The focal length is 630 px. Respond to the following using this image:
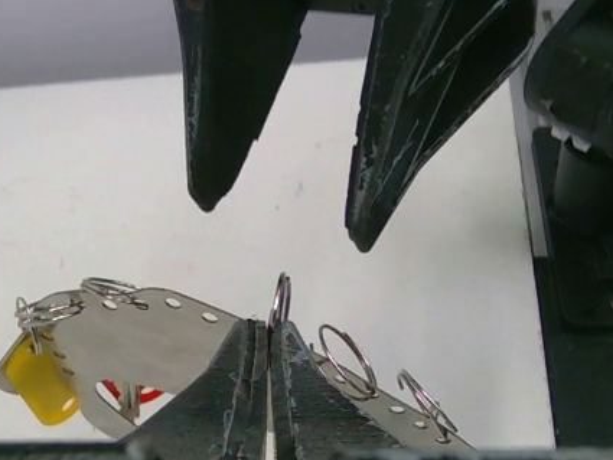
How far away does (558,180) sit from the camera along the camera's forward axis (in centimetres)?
40.8

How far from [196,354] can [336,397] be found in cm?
7.4

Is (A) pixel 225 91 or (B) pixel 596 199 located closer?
(A) pixel 225 91

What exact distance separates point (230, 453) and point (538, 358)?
0.321 m

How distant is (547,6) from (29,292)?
21.65 inches

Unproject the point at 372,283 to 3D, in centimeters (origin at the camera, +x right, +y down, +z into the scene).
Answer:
(4.3, 3.5, 41.6)

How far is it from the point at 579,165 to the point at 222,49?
0.930 ft

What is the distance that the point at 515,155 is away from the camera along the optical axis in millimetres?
491

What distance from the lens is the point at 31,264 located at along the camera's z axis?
478mm

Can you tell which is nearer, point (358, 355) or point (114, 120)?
point (358, 355)

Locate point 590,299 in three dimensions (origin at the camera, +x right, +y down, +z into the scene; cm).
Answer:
(16.8, 4.1, 37.7)

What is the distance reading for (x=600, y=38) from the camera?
333mm

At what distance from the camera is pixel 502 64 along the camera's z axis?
6.84 inches

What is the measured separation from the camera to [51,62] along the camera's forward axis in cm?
74.2

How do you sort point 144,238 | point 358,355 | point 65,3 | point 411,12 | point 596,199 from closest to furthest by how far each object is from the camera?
point 411,12 → point 358,355 → point 596,199 → point 144,238 → point 65,3

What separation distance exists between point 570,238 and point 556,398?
0.385 ft

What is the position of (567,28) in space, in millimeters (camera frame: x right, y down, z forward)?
(138, -107, 343)

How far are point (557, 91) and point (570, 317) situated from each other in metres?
0.129

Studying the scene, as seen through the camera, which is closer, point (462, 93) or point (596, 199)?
point (462, 93)

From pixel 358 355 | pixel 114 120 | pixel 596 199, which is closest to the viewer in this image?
pixel 358 355

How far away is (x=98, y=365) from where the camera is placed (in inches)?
6.80

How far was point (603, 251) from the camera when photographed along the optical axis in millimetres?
398

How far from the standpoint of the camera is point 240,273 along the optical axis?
44.1cm
